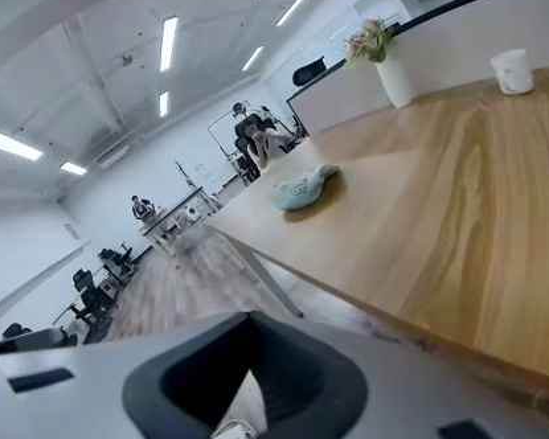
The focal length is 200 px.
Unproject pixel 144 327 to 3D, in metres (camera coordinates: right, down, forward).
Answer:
(-1.459, 1.272, 1.852)

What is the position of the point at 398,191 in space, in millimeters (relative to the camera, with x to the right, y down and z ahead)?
(204, -45, 303)

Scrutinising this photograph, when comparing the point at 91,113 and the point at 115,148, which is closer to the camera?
the point at 91,113

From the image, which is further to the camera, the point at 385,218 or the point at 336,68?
the point at 336,68

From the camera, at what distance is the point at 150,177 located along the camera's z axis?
4758 millimetres

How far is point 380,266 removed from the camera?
0.731 ft

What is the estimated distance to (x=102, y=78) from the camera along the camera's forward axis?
2222 millimetres

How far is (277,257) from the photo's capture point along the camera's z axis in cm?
35.3

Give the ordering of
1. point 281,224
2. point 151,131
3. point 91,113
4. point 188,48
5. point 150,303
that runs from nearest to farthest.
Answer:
point 281,224 < point 150,303 < point 91,113 < point 188,48 < point 151,131

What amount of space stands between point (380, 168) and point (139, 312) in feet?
10.23

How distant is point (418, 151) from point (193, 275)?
8.145 ft

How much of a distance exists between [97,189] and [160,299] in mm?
4325

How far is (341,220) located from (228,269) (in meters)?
1.84

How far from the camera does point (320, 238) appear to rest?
1.070ft

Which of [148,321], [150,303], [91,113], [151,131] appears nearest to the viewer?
[148,321]

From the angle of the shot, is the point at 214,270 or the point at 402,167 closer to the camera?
the point at 402,167

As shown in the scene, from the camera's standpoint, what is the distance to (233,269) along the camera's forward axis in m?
1.95

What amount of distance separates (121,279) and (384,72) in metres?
5.74

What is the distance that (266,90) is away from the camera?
5762 mm

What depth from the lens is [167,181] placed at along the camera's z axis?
16.258 feet

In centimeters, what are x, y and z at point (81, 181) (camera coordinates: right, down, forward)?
(-532.4, -102.8, 396.9)

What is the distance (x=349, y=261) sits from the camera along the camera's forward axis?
256 mm

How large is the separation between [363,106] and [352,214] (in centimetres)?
72.8
